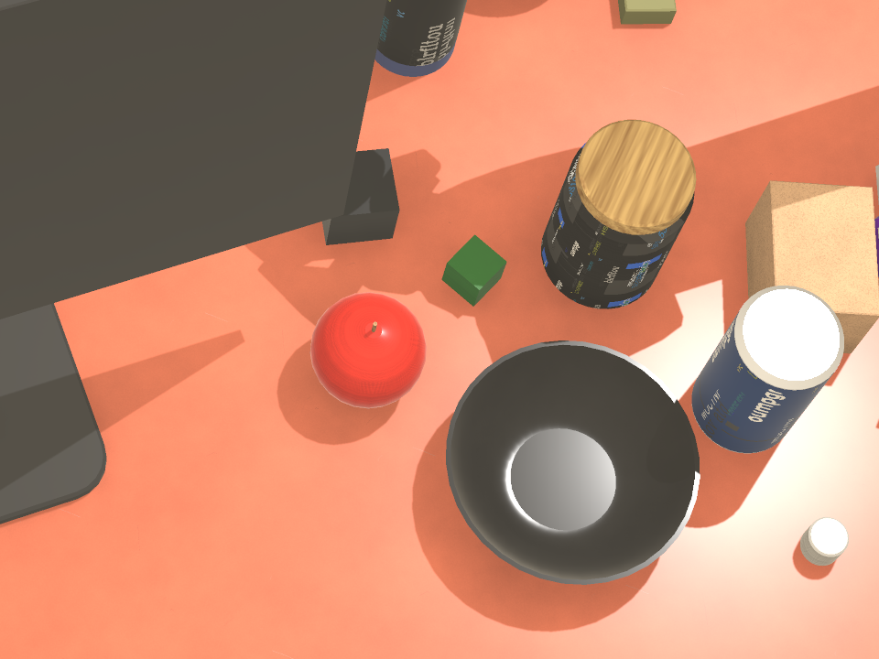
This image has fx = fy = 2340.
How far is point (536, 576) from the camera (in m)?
1.381
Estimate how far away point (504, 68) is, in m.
1.553
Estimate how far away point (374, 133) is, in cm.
152.3
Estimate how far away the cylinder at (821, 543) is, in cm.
142.2
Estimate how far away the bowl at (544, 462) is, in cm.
143.4
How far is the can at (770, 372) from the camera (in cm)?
137.4
